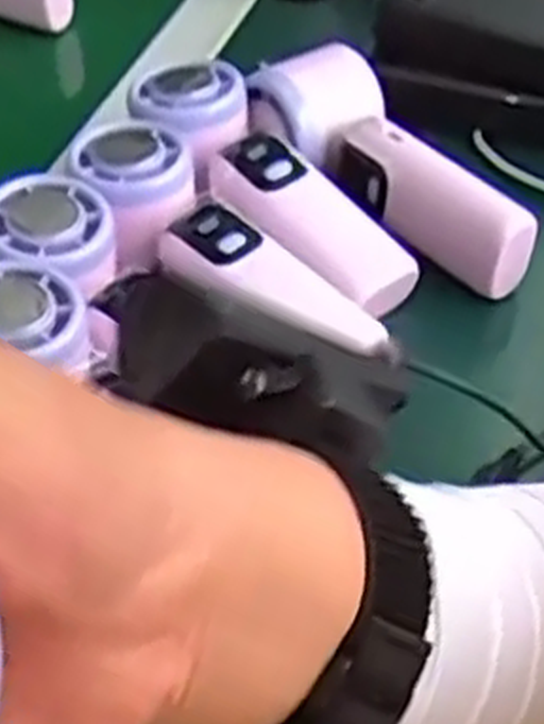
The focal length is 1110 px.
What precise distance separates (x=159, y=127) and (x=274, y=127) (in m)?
0.056

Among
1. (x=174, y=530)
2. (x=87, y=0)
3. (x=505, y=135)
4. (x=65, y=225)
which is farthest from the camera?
(x=87, y=0)

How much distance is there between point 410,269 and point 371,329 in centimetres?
3.9

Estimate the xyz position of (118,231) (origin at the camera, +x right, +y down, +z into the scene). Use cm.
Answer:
(-6.6, -5.4, 48.9)

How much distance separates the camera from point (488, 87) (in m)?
0.593

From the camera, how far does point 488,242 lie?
50.2 cm

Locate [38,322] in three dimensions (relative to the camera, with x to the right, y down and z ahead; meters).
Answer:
(-0.089, -0.014, 0.429)

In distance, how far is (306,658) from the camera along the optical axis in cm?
20.2

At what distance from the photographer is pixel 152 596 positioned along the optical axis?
0.555 ft

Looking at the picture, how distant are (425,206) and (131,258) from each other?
0.447 ft

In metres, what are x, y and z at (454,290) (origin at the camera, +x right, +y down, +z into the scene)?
(0.083, -0.031, 0.518)

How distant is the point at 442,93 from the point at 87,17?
19.80 inches

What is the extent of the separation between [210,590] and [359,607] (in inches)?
1.55

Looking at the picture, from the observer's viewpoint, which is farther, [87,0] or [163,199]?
[87,0]

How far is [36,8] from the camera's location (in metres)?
0.709

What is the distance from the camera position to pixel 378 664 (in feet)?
0.689

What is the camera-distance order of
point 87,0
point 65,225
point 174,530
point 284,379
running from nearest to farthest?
point 174,530
point 284,379
point 65,225
point 87,0

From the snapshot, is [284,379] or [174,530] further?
[284,379]

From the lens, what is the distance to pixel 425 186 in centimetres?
52.1

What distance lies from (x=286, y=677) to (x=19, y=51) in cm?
61.8

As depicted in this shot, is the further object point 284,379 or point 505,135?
point 505,135

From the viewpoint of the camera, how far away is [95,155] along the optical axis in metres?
0.511

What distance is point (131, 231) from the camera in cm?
49.2
